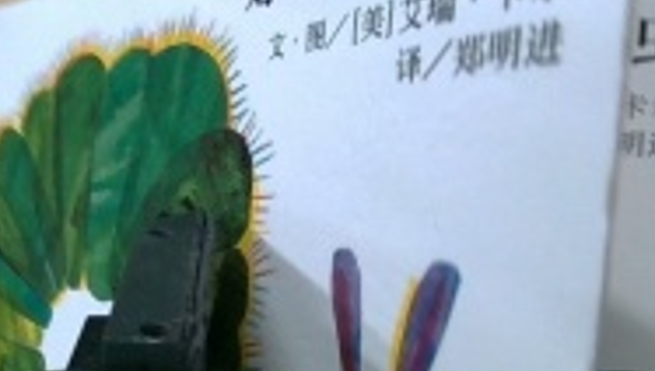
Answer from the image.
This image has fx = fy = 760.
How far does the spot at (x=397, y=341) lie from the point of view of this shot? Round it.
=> 0.07 metres
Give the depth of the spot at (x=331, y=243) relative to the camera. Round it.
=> 0.08 metres
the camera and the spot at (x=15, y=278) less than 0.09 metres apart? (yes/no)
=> no
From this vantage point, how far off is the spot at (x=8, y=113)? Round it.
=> 0.17 metres
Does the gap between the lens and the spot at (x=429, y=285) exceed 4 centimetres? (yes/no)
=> yes
